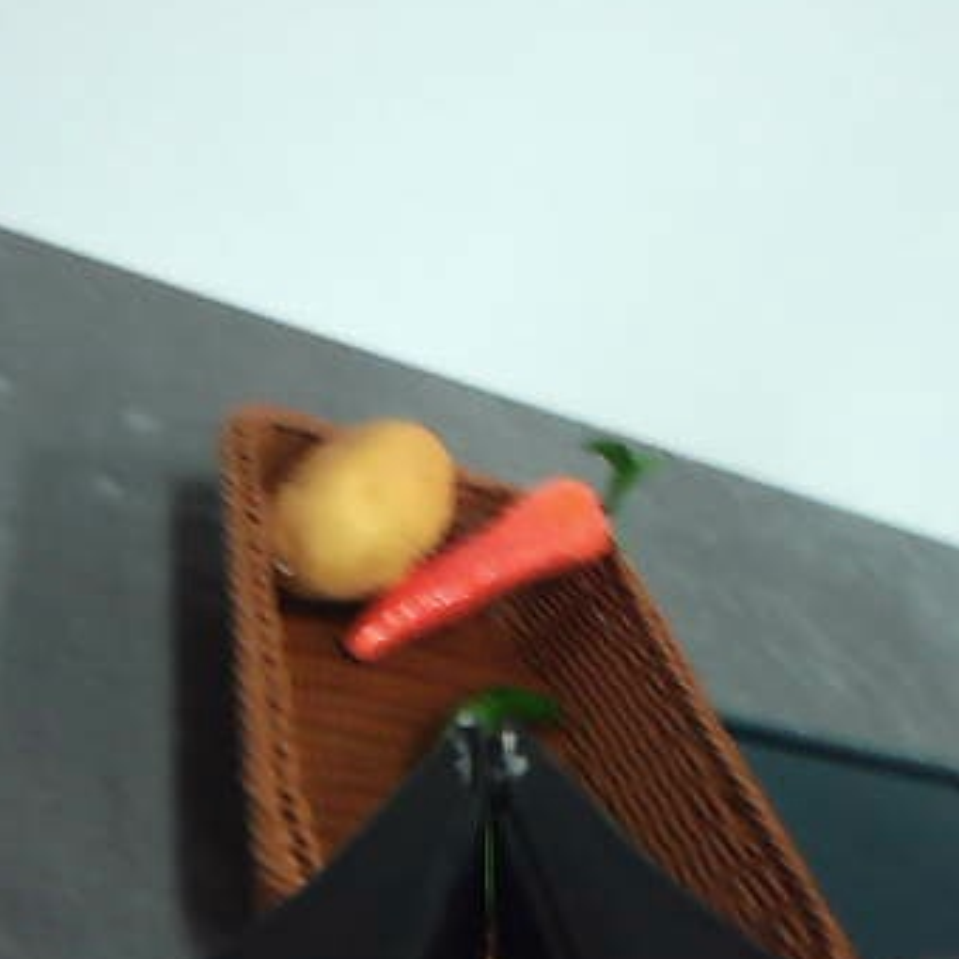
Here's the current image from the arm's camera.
<question>Tell me which way, left or right, the TCP should go for the wicker basket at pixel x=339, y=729.
(a) right
(b) left</question>
<answer>b</answer>
<question>Please say distance from gripper finger tip until the potato.
(a) 189 mm
(b) 101 mm
(c) 672 mm
(d) 357 mm</question>
<answer>d</answer>
<question>Would the hand remain short of the wicker basket following a 550 mm forward move along its axis?
(a) Yes
(b) No</question>
<answer>b</answer>
